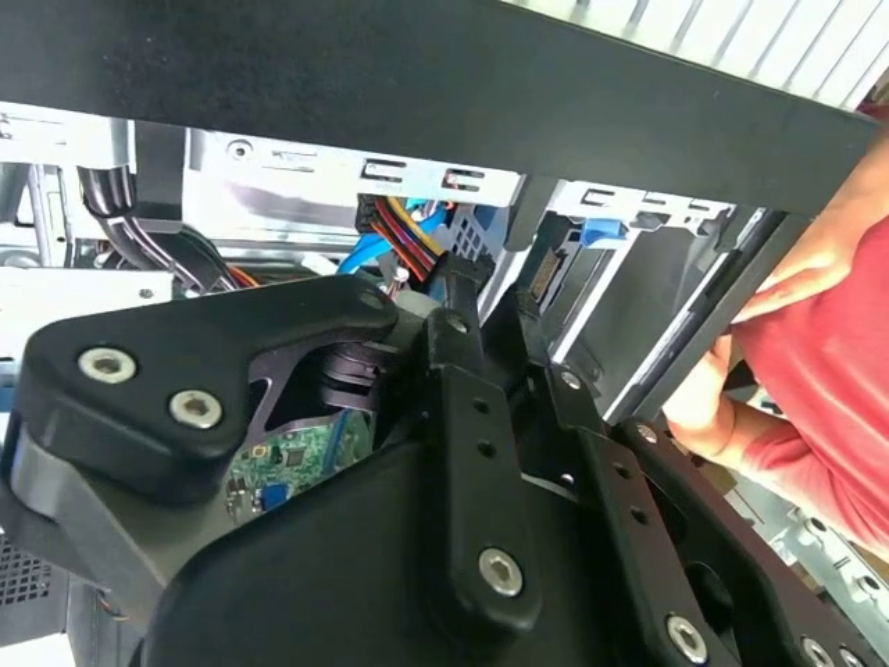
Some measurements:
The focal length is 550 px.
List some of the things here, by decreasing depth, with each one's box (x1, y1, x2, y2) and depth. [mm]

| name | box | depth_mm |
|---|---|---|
| blue cable | [581, 218, 625, 249] | 191 |
| multicolored wire bundle | [339, 196, 446, 281] | 168 |
| black cable bundle | [78, 167, 239, 292] | 141 |

